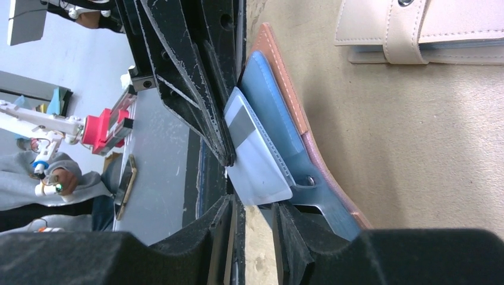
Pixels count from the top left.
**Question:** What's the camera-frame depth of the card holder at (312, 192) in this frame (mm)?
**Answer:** about 119 millimeters

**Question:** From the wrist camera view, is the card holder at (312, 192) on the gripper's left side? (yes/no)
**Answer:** no

